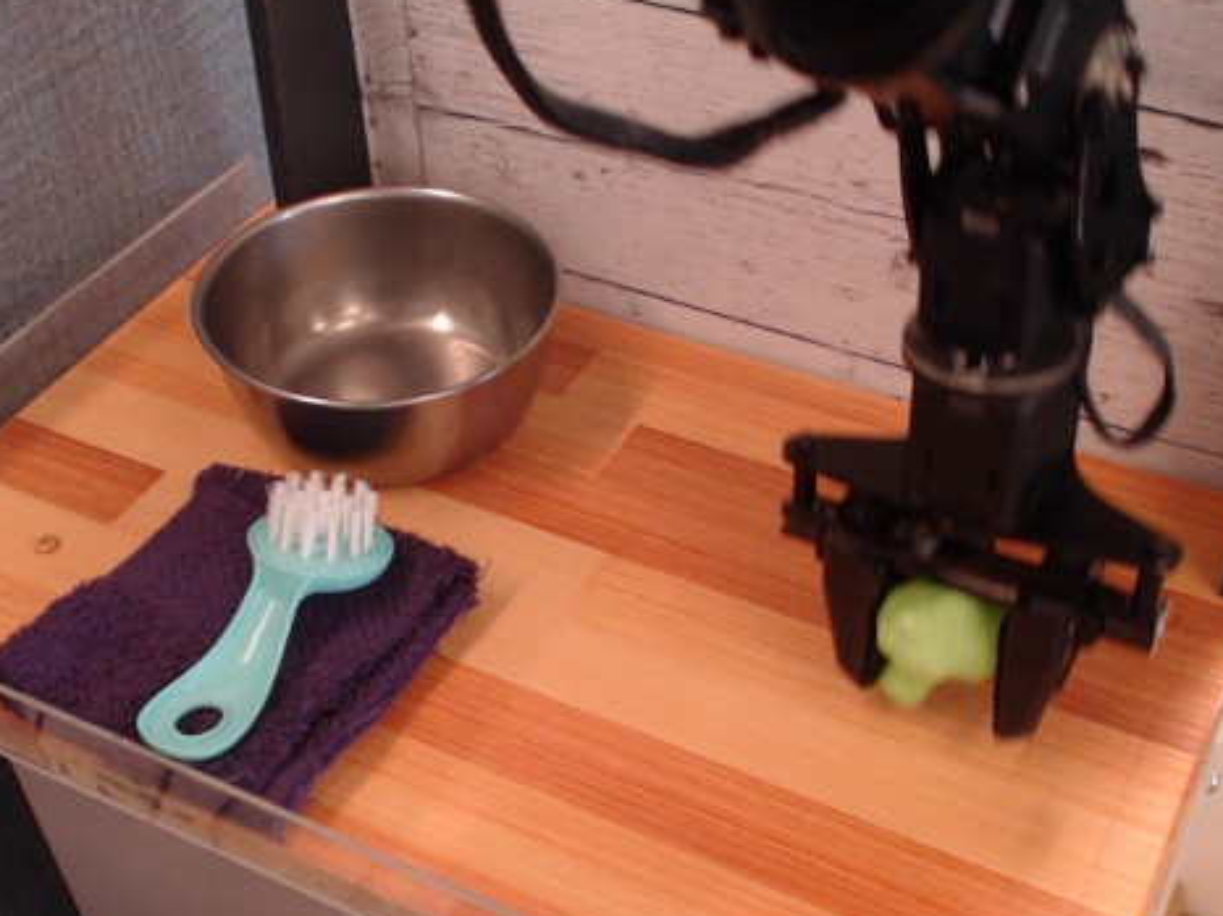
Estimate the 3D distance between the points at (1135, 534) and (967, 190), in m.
0.093
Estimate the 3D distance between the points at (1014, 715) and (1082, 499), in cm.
6.0
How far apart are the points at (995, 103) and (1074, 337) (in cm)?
8.9
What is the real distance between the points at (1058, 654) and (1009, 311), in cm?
9.2
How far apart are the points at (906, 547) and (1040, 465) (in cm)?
4.1
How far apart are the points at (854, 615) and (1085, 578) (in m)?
0.063
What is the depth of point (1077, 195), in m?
0.324
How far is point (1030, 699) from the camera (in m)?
0.407
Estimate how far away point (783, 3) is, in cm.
26.4
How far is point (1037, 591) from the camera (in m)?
0.395
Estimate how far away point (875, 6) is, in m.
0.249
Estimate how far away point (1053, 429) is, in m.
0.390
